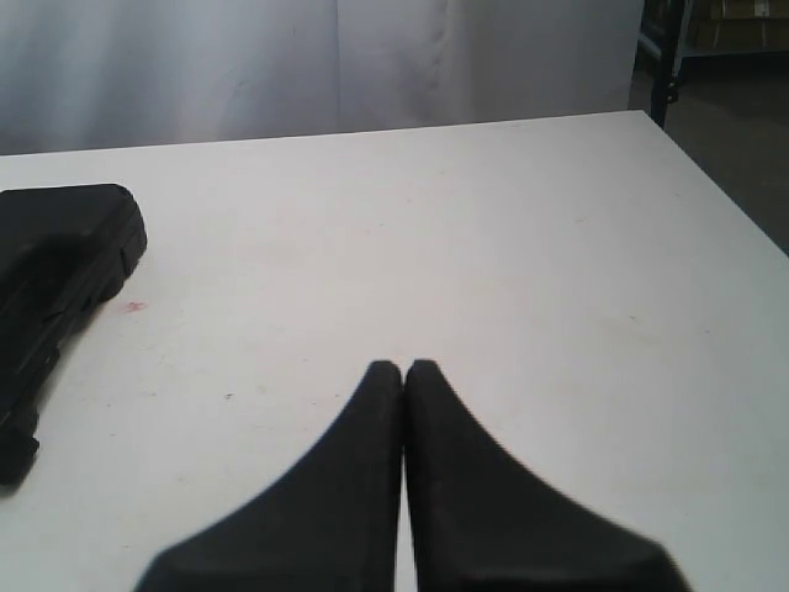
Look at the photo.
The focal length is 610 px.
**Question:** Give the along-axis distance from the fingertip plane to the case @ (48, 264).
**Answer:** 29.4 cm.

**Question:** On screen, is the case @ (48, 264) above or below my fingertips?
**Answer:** In the camera image, the case @ (48, 264) is above the fingertips.

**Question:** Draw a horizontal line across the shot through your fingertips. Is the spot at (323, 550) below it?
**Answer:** Yes.

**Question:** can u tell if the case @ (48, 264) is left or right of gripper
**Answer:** From what I can see, left.

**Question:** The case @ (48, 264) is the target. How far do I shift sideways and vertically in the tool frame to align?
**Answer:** You'd move 23.2 cm to the left and 6.7 cm down.

